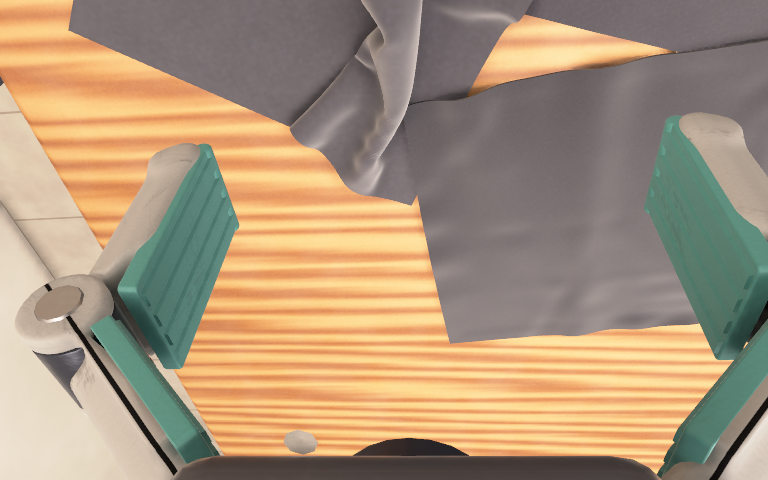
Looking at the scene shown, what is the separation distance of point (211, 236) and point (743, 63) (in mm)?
348

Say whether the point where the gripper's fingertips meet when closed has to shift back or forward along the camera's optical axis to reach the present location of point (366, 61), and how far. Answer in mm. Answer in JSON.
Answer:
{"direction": "forward", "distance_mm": 217}

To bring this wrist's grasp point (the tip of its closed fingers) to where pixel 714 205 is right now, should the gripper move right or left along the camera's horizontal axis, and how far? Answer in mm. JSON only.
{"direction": "right", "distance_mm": 46}

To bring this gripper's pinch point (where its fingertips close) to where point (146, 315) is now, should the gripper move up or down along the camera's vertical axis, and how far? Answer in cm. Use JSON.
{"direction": "down", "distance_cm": 2.9}

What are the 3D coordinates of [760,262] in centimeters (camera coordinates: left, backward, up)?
(-5.7, -9.0, -0.3)

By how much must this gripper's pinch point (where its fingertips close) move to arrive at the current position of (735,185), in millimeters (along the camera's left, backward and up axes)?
(-50, 33, -6)

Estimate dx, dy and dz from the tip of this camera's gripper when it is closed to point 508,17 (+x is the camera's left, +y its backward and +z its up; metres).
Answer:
(-0.058, -0.193, 0.108)

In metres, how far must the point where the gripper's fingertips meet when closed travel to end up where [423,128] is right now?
0.264

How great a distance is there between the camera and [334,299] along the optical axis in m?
0.518

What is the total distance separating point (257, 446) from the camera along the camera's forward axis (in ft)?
2.319

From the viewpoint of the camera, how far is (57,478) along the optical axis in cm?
162.2

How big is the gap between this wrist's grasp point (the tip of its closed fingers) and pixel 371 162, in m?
0.258

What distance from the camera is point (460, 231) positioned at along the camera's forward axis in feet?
1.491

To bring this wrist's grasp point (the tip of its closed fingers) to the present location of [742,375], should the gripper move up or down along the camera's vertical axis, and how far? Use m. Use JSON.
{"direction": "down", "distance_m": 0.033}

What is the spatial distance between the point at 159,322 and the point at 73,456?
189.8 centimetres

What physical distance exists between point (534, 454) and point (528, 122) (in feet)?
1.478

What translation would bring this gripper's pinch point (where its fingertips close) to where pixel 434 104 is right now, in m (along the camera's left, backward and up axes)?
(-0.021, -0.242, 0.071)

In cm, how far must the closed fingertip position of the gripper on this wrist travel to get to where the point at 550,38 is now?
25.2

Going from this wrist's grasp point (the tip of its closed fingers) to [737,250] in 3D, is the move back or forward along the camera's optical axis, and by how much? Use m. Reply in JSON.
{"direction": "back", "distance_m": 0.040}

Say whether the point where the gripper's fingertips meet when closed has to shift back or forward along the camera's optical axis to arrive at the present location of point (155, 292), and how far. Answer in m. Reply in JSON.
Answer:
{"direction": "back", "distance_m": 0.030}
